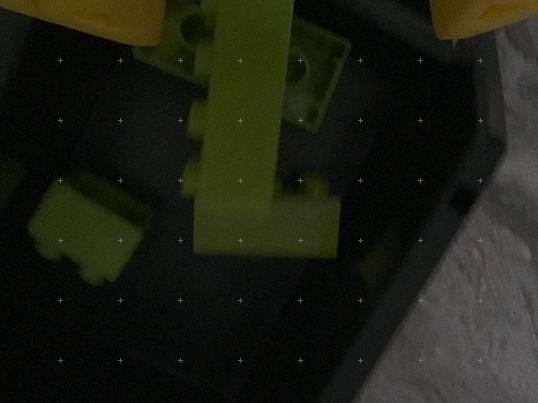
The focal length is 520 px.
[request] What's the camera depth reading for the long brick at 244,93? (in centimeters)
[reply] 13.7 centimetres
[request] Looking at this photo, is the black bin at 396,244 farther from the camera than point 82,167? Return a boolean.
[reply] false
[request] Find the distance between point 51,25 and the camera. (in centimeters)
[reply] 12.0 centimetres
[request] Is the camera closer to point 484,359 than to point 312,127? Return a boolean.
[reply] false
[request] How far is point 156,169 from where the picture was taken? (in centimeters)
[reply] 19.6 centimetres
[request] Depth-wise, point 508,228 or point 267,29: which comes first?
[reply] point 267,29
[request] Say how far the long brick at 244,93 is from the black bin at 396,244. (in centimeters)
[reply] 5.7 centimetres
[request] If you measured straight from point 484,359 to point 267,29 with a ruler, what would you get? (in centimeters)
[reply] 17.1 centimetres
